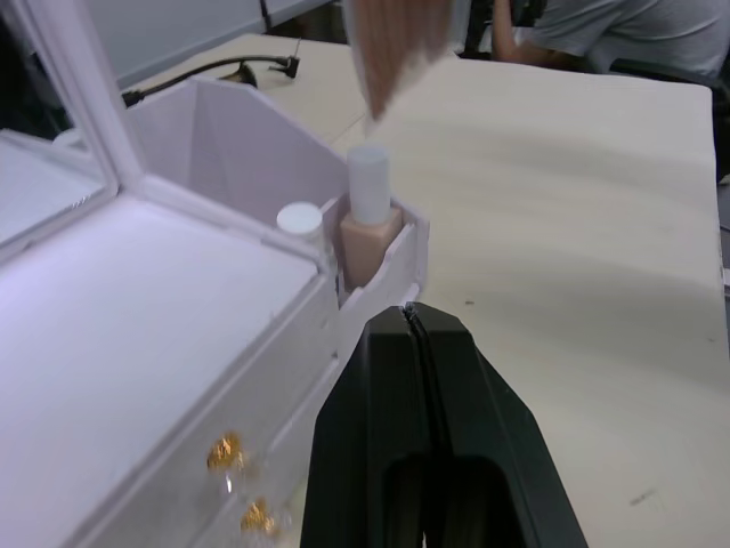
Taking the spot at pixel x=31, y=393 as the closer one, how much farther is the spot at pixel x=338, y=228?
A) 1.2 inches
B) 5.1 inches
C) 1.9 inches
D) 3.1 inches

B

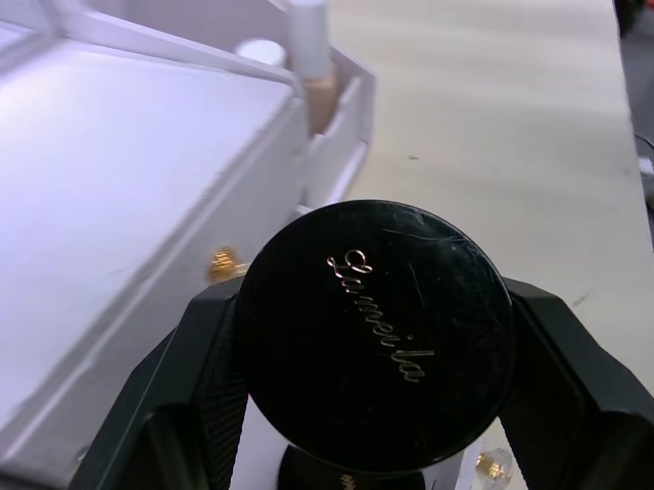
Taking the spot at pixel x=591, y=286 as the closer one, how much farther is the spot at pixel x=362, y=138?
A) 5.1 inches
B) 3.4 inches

B

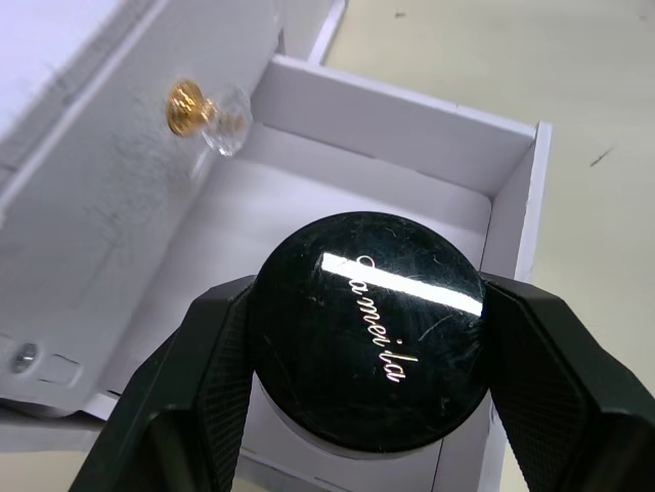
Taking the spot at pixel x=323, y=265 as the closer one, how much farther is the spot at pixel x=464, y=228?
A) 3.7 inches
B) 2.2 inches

A

